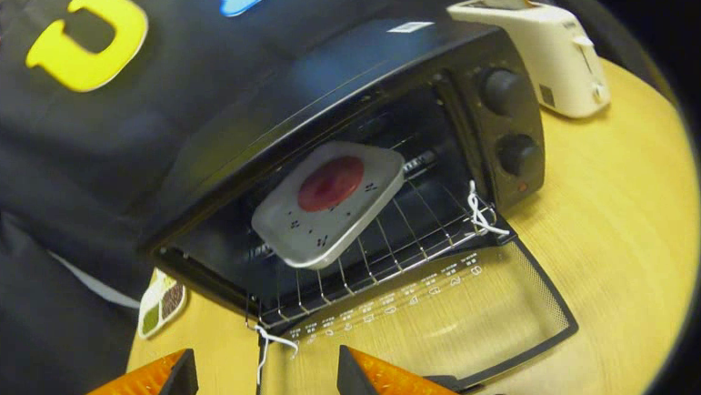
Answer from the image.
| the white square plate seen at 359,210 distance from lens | 10.1 in |
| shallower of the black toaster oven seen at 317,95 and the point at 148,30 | The black toaster oven seen at 317,95 |
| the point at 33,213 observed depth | 18.0 in |
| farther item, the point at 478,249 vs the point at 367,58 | The point at 478,249 |
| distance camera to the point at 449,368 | 7.2 in |
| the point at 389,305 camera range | 10.1 in |
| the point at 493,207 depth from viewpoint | 9.0 in |
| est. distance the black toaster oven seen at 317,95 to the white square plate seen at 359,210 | 4.7 in |
